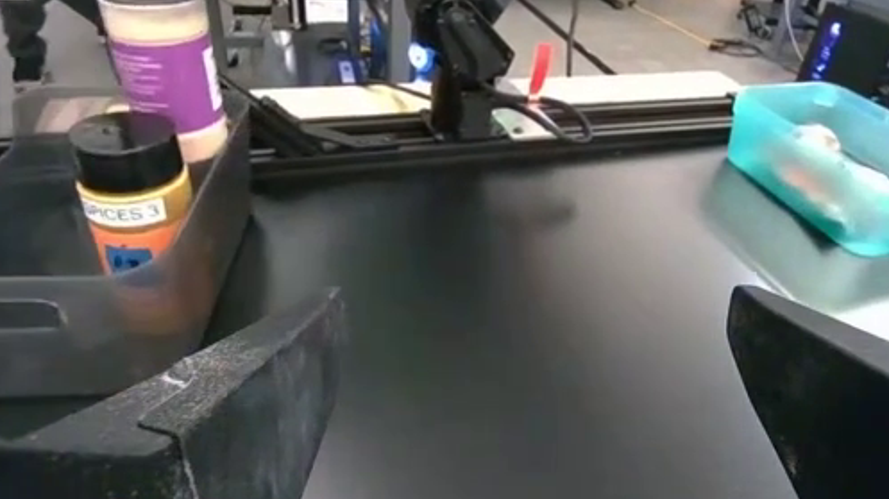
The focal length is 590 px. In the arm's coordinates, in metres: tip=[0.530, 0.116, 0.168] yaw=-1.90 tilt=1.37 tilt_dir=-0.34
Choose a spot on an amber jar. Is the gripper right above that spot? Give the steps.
Amber jar: at (131, 194)
Going straight down, the gripper lands: below the image
Offset right in the image ~ -0.173 m
Offset up in the image ~ 0.149 m
Image right, in the arm's axes = (cos(yaw), sin(yaw)) = (cos(-1.90), sin(-1.90)) = (-0.323, -0.946)
Image up, in the arm's axes = (-sin(yaw), cos(yaw)) = (0.946, -0.323)
Move = offset right * image right + offset up * image up = -0.173 * (-0.323, -0.946) + 0.149 * (0.946, -0.323) = (0.197, 0.116) m
New position = tip + move = (0.530, 0.116) + (0.197, 0.116) = (0.727, 0.232) m
Distance to move = sqrt(0.197**2 + 0.116**2) = 0.229 m
Lined up (within 0.02 m)? 0.229 >= 0.02, so no
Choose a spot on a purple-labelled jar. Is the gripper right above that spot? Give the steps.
Purple-labelled jar: at (161, 52)
Going straight down, the gripper lands: below the image
Offset right in the image ~ -0.175 m
Offset up in the image ~ 0.203 m
Image right, in the arm's axes = (cos(yaw), sin(yaw)) = (cos(-1.90), sin(-1.90)) = (-0.323, -0.946)
Image up, in the arm's axes = (-sin(yaw), cos(yaw)) = (0.946, -0.323)
Move = offset right * image right + offset up * image up = -0.175 * (-0.323, -0.946) + 0.203 * (0.946, -0.323) = (0.249, 0.100) m
New position = tip + move = (0.530, 0.116) + (0.249, 0.100) = (0.779, 0.216) m
Distance to move = sqrt(0.249**2 + 0.100**2) = 0.268 m
Lined up (within 0.02 m)? 0.268 >= 0.02, so no
